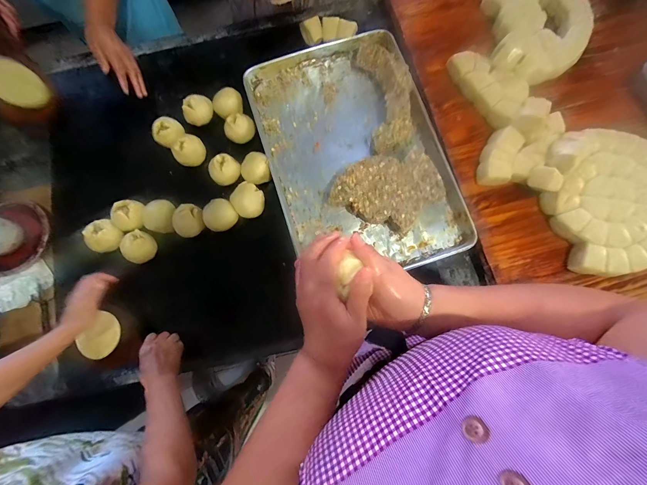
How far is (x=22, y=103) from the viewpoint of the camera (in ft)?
2.04

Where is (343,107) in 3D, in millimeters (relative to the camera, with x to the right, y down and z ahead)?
(53, -360, 760)

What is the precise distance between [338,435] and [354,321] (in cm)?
10.3

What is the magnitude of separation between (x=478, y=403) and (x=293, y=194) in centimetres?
59.1

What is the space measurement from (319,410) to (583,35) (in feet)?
3.32

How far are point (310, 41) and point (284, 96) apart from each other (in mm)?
183

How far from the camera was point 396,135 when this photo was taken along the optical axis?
2.260 feet

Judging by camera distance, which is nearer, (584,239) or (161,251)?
(584,239)

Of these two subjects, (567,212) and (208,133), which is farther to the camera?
(208,133)

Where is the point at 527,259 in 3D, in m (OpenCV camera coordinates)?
(0.455, 0.039, 0.636)

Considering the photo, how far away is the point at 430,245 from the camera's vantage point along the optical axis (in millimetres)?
675

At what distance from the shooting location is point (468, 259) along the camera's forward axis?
0.69 meters

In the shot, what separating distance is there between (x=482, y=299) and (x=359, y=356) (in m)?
0.18

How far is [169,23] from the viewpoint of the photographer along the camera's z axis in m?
0.91

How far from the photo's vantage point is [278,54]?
841mm

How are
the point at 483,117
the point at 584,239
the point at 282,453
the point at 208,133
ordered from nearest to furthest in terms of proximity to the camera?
the point at 282,453, the point at 584,239, the point at 483,117, the point at 208,133

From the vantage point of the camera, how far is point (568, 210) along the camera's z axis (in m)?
0.62

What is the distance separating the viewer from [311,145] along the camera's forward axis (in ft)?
2.42

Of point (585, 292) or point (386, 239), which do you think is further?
point (386, 239)

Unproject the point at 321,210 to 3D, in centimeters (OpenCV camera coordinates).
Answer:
(-0.4, -7.9, 70.1)

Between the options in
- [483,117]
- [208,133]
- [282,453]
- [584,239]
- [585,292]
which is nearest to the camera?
[282,453]

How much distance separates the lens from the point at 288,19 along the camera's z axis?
83.7 cm

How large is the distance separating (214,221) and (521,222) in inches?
28.14
